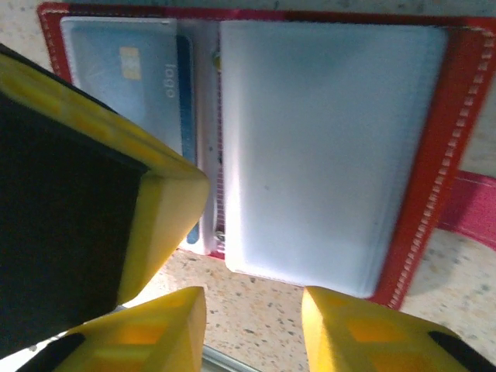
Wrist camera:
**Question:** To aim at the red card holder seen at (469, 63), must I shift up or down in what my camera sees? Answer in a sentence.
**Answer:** To face the red card holder seen at (469, 63) head-on, the arm should shift in its camera frame up.

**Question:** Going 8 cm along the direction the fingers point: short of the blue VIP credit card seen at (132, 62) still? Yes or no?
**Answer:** No

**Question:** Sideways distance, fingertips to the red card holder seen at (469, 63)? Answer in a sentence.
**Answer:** Measured sideways from the fingers, the position of the red card holder seen at (469, 63) is 5.6 cm right.

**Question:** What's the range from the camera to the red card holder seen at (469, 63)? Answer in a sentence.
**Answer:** In this image, the depth of the red card holder seen at (469, 63) is roughly 7.8 cm.

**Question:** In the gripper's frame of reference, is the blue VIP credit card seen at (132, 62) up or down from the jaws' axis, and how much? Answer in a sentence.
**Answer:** In the tool frame, the up-or-down offset from the tool line to the blue VIP credit card seen at (132, 62) is 6.5 cm up.

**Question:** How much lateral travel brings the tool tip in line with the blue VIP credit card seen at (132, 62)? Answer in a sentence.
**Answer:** The lateral shift required before the jaws line up with the blue VIP credit card seen at (132, 62) is 4.5 cm left.

